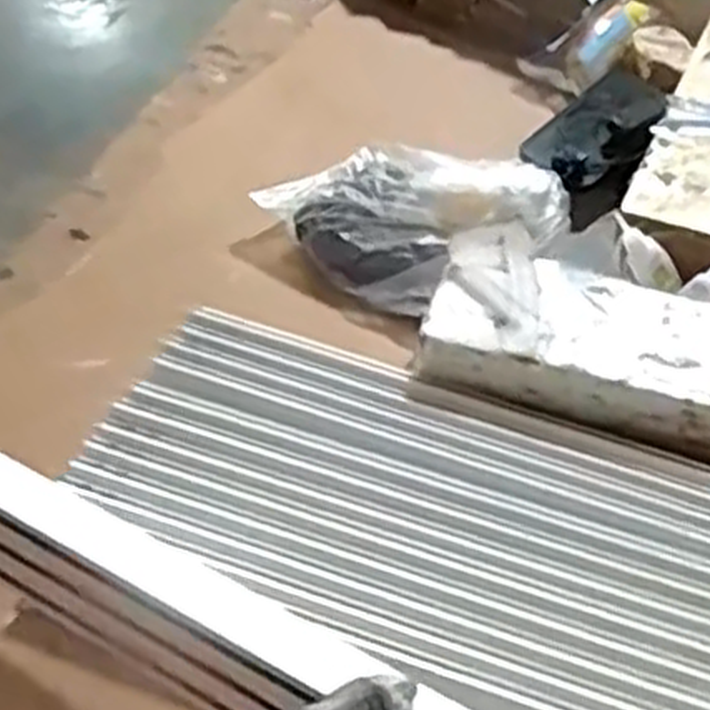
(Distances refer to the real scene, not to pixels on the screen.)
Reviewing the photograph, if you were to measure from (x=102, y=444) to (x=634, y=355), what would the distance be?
1.235 feet

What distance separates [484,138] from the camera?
43.75 inches

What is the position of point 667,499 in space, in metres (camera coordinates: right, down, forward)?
(0.208, 0.096, 0.718)

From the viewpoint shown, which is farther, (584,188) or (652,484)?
(584,188)

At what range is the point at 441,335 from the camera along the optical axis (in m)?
0.775

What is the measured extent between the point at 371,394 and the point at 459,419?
7.0 cm

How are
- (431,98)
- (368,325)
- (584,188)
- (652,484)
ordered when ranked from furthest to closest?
(431,98), (584,188), (368,325), (652,484)

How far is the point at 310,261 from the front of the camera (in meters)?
0.927

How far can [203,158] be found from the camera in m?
1.035

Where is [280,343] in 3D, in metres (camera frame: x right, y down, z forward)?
(-0.057, -0.009, 0.834)

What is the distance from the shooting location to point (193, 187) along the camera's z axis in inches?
39.74

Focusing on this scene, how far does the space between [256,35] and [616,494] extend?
69.3cm

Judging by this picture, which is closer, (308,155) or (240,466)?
(240,466)

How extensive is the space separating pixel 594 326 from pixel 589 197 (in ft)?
0.874

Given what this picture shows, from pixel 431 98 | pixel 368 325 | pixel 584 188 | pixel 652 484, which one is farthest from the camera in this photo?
pixel 431 98

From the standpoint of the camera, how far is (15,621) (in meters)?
0.742

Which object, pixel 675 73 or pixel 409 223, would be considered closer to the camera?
pixel 409 223

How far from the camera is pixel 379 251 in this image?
917 mm

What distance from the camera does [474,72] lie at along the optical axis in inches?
45.06

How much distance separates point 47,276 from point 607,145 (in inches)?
20.32

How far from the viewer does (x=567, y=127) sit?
41.08 inches

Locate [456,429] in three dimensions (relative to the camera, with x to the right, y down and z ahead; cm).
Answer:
(7.1, 5.3, 76.7)

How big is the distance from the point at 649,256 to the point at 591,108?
248 mm
